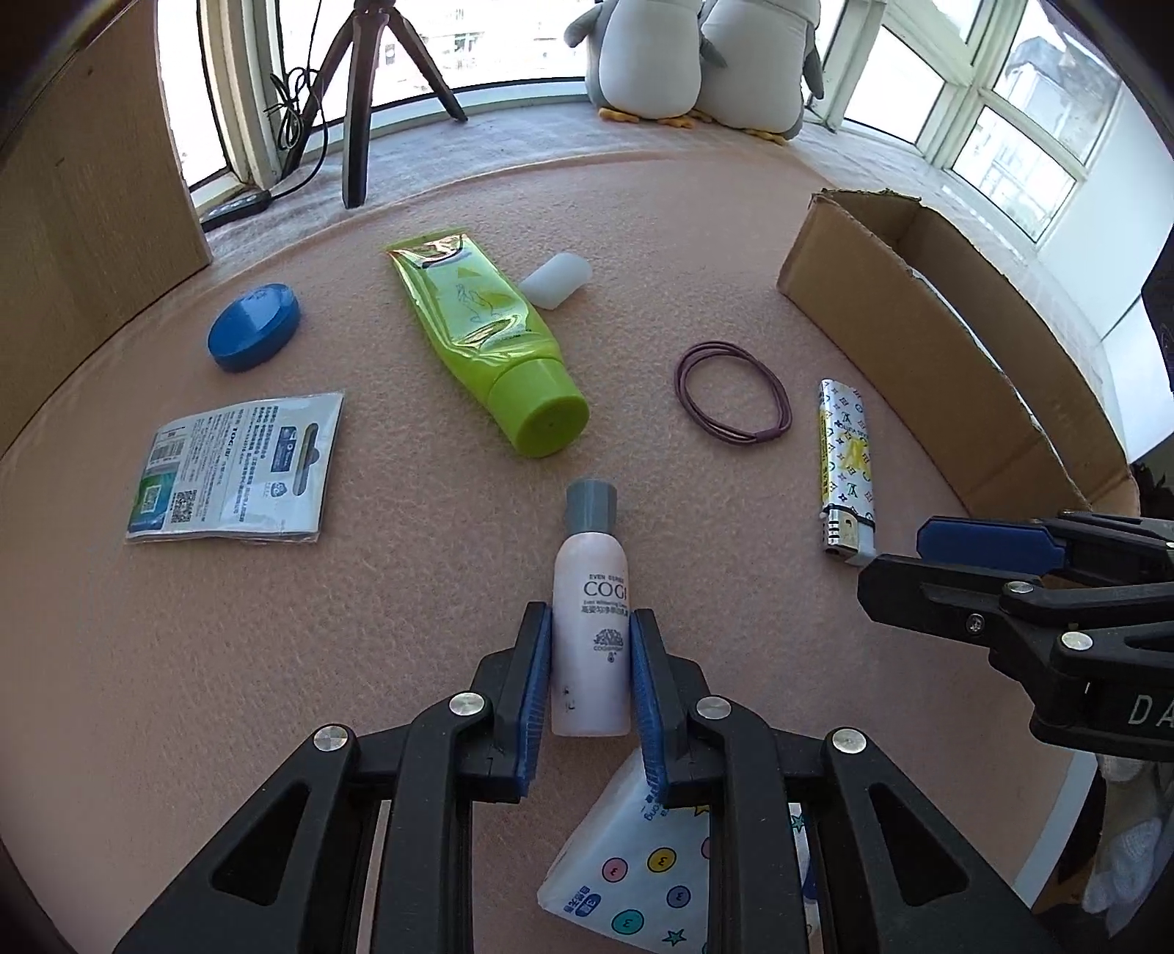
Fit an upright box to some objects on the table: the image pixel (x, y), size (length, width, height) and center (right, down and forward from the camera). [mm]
- green squeeze tube: [484, 331], [145, 39, 26], [-46, -68, 167] mm

